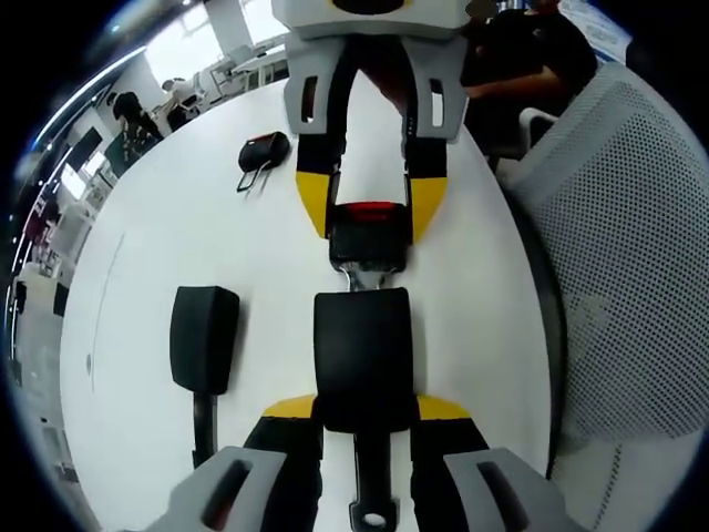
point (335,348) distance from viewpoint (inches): 4.2
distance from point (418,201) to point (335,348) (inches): 3.6
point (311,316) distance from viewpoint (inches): 5.9
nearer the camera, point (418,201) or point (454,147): point (418,201)
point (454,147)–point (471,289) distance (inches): 6.2
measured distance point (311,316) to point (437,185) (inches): 4.4
